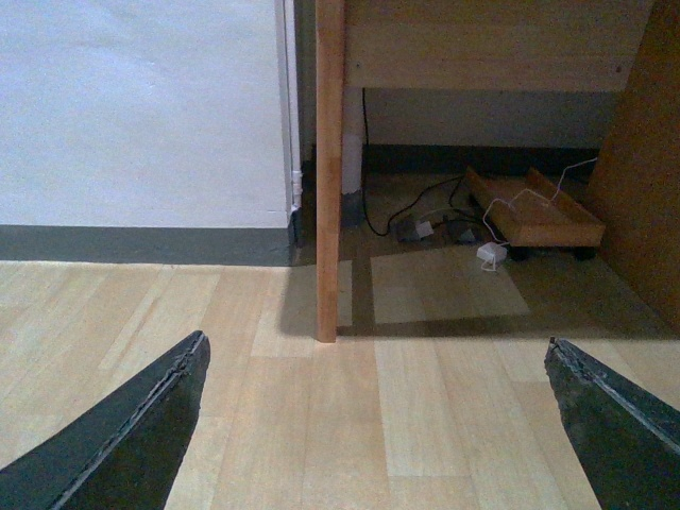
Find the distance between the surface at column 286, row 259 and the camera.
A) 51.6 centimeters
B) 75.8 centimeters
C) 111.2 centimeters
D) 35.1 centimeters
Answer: C
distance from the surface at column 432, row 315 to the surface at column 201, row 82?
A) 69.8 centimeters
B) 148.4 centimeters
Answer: A
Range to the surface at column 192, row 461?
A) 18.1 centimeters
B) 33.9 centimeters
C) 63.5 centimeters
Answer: C
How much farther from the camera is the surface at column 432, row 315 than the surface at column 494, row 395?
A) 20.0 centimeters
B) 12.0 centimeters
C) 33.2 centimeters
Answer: A
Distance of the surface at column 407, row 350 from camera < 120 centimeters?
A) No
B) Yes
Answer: B
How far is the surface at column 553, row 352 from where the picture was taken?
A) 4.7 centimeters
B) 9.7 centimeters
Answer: B
